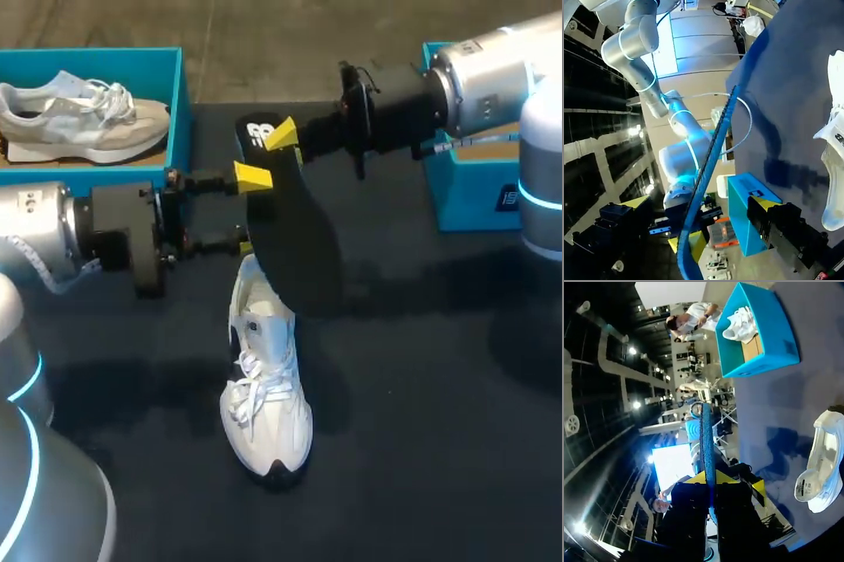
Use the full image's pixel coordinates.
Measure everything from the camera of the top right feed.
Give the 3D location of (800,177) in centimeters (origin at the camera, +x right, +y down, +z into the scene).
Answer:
(29.0, 10.6, 31.1)

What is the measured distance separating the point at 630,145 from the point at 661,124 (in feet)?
18.385

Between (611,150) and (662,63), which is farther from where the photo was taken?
(611,150)

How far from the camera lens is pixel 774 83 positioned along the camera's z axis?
39.1cm

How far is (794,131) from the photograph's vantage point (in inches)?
13.19

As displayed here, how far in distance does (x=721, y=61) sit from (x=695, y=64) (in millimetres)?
439

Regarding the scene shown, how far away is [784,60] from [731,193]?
0.746 m

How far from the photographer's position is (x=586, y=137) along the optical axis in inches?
144.73

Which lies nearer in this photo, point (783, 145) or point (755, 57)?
point (783, 145)

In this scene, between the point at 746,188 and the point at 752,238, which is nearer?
the point at 752,238

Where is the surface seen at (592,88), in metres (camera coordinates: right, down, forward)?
(-4.591, -2.261, 3.810)

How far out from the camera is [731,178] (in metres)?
0.719

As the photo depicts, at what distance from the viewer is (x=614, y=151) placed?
5.358 m

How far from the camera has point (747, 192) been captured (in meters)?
0.529

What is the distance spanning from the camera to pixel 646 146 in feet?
23.353

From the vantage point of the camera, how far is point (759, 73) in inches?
18.50

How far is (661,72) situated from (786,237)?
211.6 centimetres
